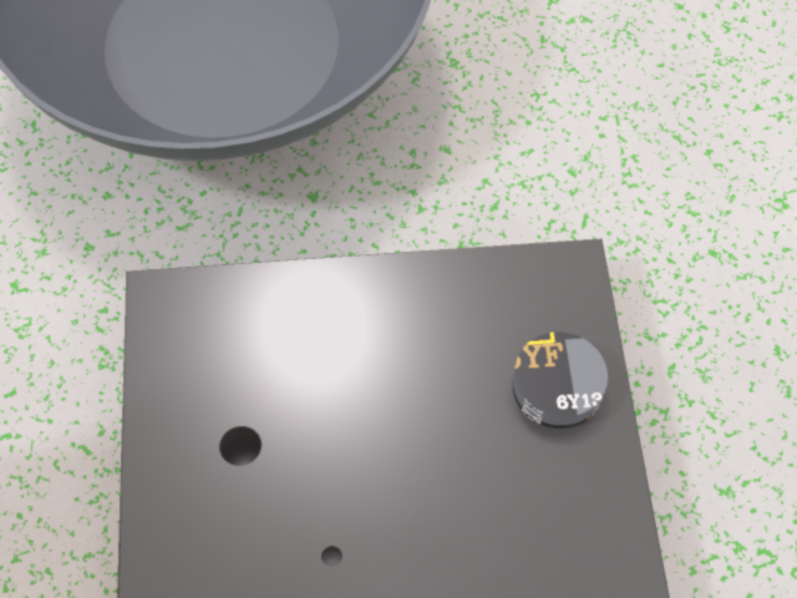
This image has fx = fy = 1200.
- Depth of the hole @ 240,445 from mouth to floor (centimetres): 0.9
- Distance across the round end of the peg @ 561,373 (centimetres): 1.9
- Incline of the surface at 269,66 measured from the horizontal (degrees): 0
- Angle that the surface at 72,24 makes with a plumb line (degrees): 47
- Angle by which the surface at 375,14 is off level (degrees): 45
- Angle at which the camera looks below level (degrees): 62
